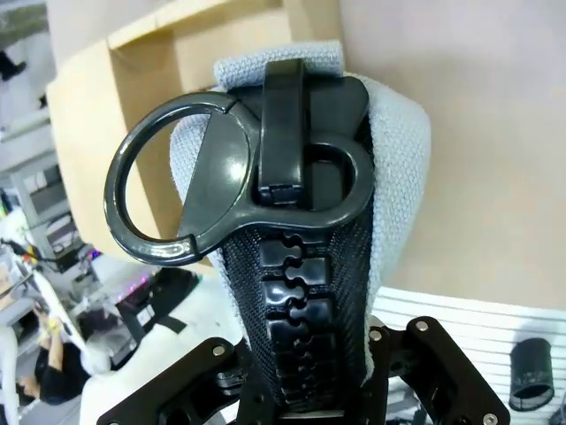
Check: point (x=448, y=152) nearer than 450 millimeters to camera? (Y/N)

Y

Give the depth of the grey pouch at (x=398, y=159) relative to the camera. Report lengths in millimetres.

70 millimeters

Find the distance between the grey pouch at (x=398, y=159) and point (x=448, y=152). Report lengths in millimetres.

198 millimeters

